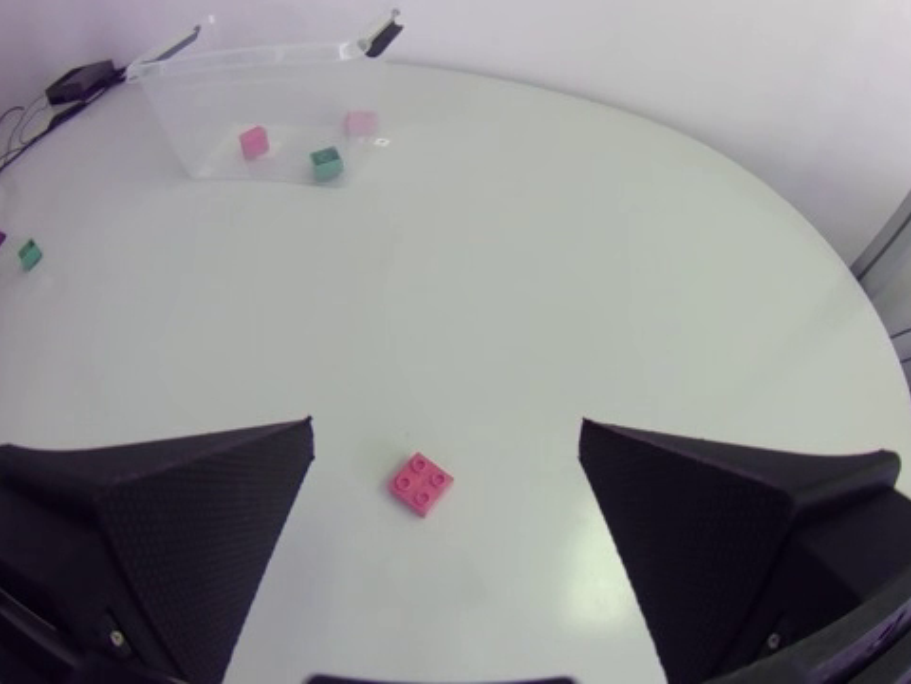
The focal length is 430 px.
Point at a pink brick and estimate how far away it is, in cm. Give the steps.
Position in the image: (420, 483)
Edges: (402, 468), (437, 498)
Apparent span = √((437 - 402)² + (498 - 468)²) = 46 px
Actual span ≈ 3.0 cm
Depth = focal length · actual span / apparent span = 430 · 3.0 / 46 = 28.0 cm
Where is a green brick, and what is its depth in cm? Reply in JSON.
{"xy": [327, 162], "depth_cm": 43.7}
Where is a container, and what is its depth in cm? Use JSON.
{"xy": [234, 92], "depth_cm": 34.8}
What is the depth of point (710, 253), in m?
0.441
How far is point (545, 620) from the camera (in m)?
0.234
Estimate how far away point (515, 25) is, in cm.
57.4
